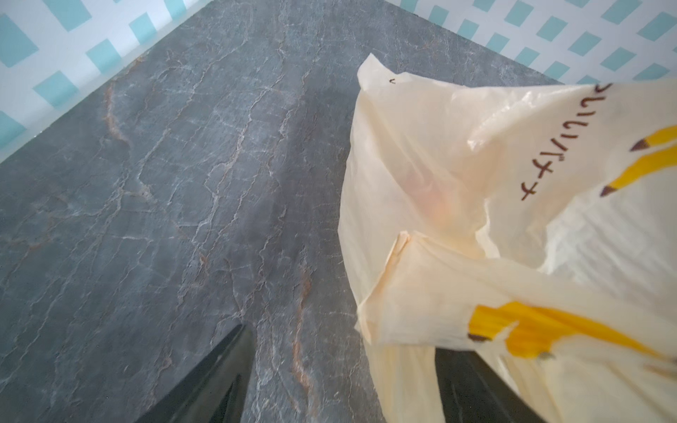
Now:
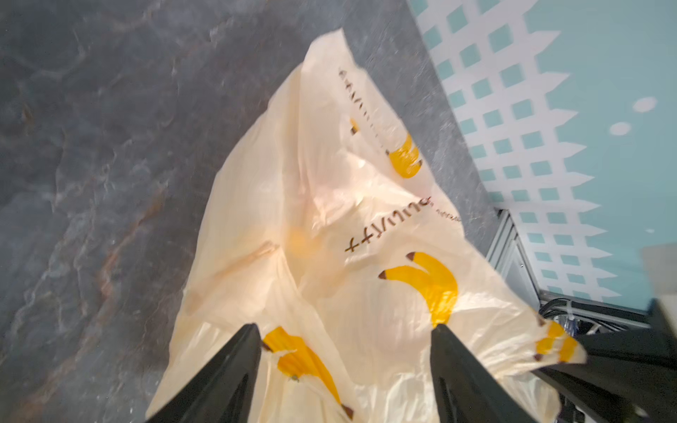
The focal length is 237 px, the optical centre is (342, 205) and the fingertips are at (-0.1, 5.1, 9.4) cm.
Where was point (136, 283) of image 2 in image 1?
[324, 364]
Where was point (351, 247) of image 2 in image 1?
[528, 191]
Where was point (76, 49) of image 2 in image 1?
[211, 197]
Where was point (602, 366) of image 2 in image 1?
out of view
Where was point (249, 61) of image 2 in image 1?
[314, 132]
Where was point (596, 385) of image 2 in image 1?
out of view
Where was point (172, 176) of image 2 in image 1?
[306, 253]
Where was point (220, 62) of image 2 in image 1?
[296, 146]
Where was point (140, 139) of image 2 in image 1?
[272, 236]
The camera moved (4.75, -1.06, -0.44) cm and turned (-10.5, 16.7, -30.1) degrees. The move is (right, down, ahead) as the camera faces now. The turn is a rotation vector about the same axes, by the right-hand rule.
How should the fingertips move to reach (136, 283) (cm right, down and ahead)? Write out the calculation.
Same point in image 1: (324, 364)
Lens distortion: small, but non-square pixels can throw off triangulation
Depth by eye: about 18.4 cm
Right of the camera: about -16.0 cm
Down from the camera: about 5.8 cm
Offset = (right, down, depth) - fingertips = (-16.0, 5.8, 18.4) - (-0.1, 5.1, 9.4) = (-15.9, 0.7, 9.0) cm
Between the fingers? no
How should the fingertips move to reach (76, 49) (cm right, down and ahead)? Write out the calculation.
Same point in image 1: (211, 197)
Lens distortion: small
With the camera's turn undone = (211, 197) rotated by (10.5, -16.7, 30.1) degrees = (135, 40)
Disparity in x = 135 - 76 = 59 px
Pixels from centre = 135 - 342 = -207 px
Depth = (focal length * move right - pixels from centre * move ahead) / disparity = (237 * 4.75 - (-207) * (-0.44)) / 59 = (1125.75 - 91.08) / 59 = 1034.67 / 59 = 17.5 cm
Right of the camera: about -19.8 cm
Down from the camera: about -10.7 cm
Offset = (right, down, depth) - fingertips = (-19.8, -10.7, 17.5) - (-0.1, 5.1, 9.4) = (-19.7, -15.8, 8.1) cm
Between the fingers? no
